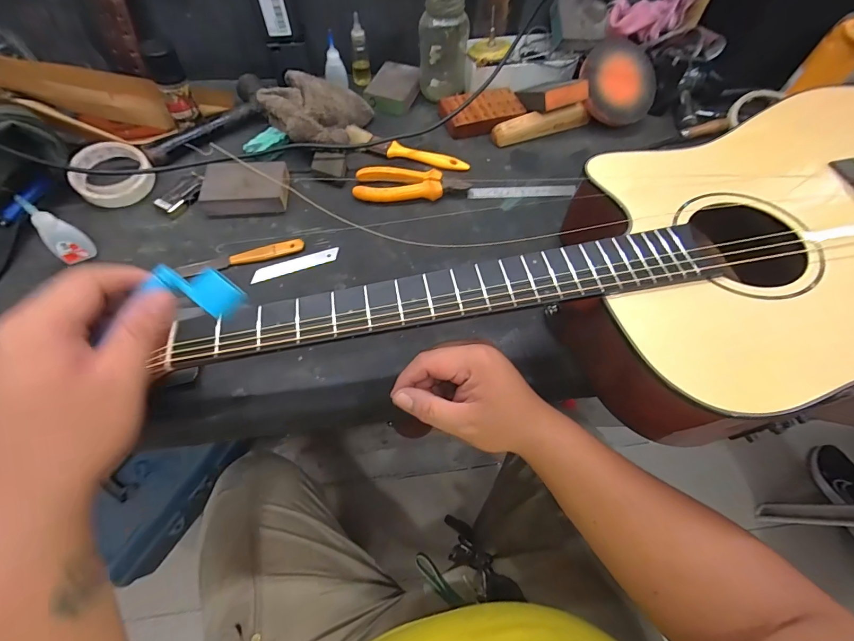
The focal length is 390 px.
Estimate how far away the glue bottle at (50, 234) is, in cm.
41.9
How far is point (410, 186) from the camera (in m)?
0.510
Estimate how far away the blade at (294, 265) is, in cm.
46.6
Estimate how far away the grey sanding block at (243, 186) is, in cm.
50.4
